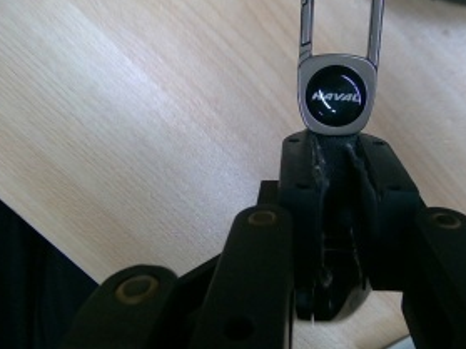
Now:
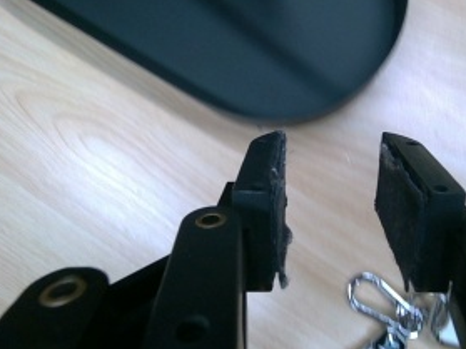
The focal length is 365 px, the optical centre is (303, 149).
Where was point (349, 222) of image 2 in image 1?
out of view
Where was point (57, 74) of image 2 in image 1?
out of view
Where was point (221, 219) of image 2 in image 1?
on the gripper
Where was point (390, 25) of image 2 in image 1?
out of view
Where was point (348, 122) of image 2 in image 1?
out of view
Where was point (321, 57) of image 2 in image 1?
out of view
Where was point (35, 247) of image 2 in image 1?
[94, 98]
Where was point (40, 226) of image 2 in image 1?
[102, 70]
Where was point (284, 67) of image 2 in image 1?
out of view
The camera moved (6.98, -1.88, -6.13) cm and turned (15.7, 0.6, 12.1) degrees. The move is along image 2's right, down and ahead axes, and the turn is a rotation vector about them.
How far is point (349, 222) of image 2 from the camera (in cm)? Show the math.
In image 1: out of view, so can't triangulate
Estimated depth ≈ 22.1 cm
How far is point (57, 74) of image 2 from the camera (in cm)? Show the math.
In image 1: out of view, so can't triangulate
Estimated depth ≈ 23.2 cm
